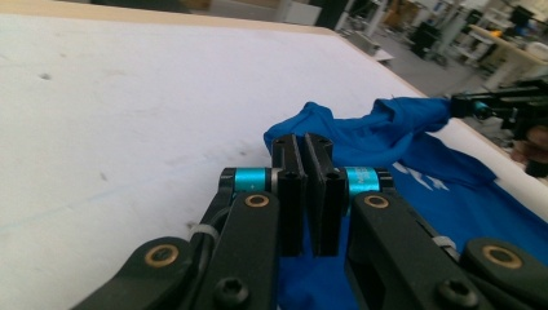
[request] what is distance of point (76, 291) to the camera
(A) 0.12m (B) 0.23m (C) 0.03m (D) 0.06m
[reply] A
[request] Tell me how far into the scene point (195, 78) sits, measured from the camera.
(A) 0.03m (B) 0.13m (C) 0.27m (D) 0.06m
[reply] C
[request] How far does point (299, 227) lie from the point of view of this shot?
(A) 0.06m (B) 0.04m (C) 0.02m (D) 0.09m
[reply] D
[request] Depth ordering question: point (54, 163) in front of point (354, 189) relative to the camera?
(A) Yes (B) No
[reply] B
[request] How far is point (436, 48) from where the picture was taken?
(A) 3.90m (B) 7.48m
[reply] A
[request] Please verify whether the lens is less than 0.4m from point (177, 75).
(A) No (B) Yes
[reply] B
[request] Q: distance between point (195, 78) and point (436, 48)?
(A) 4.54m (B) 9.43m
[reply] A
